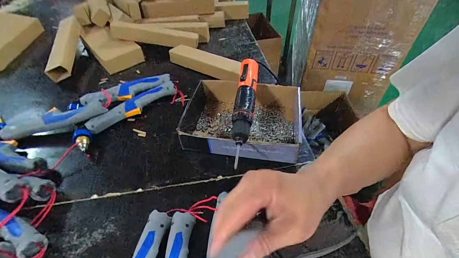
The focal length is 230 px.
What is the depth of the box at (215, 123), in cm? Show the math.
Edge pixels: (179, 120), (301, 135)
Physical span across the view ≈ 27.7 cm
Span in the image = √((301 - 179)² + (135 - 120)²) = 123 px
Depth = focal length × physical span / span in the image = 230 × 27.7 / 123 = 51.8 cm
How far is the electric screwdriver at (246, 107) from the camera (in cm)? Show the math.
Edge pixels: (252, 58), (234, 169)
Physical span across the view ≈ 22.1 cm
Span in the image = √((252 - 234)² + (169 - 58)²) = 112 px
Depth = focal length × physical span / span in the image = 230 × 22.1 / 112 = 45.4 cm
